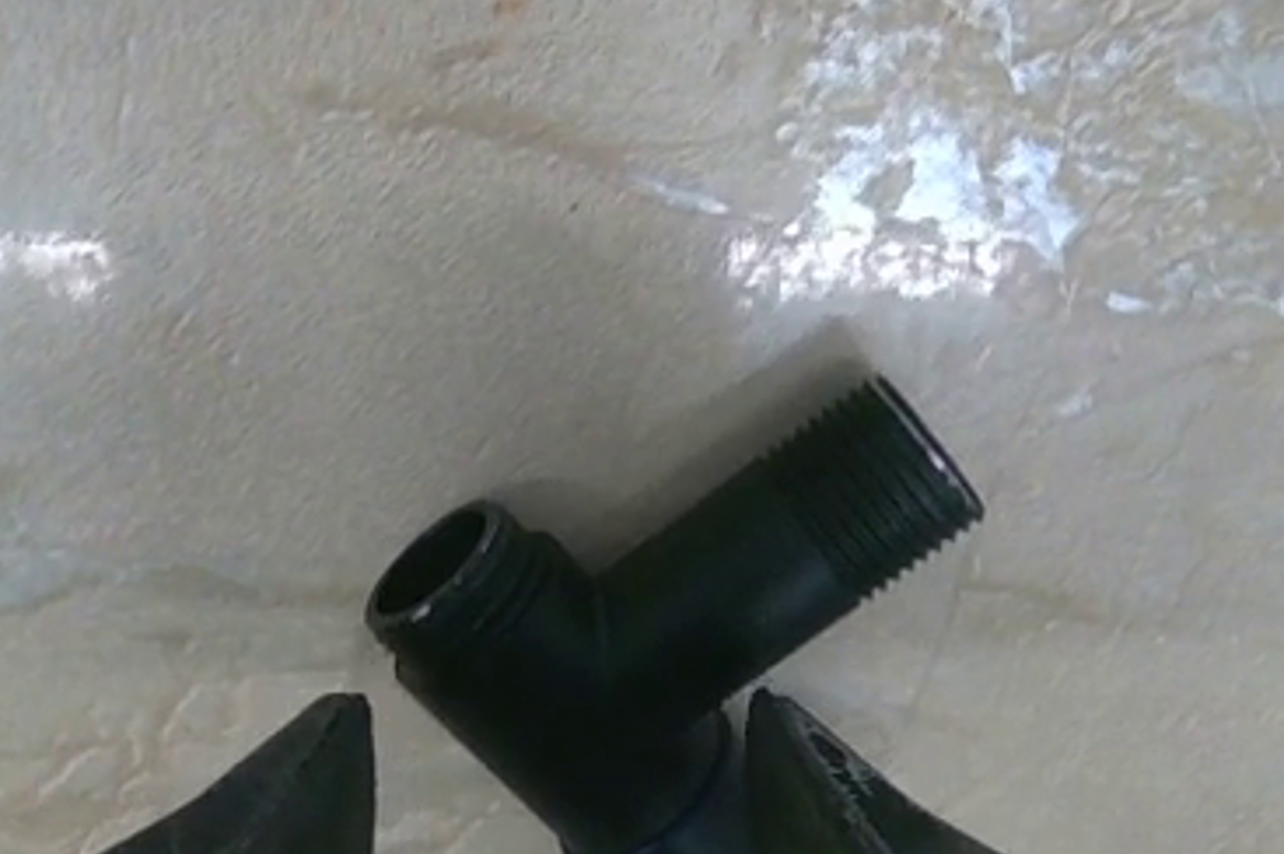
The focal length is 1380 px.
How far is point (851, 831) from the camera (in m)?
0.10
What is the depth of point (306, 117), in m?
0.14
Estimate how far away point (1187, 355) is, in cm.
15.8
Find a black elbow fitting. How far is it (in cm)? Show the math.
Pixel: (586, 680)
Opposite edges: (522, 797), (919, 417)
Span in the image = √((919 − 522)² + (797 − 417)²) = 550 px
Actual span ≈ 6.2 cm
Depth = focal length × actual span ÷ span in the image = 1380 × 6.2 ÷ 550 = 15.6 cm
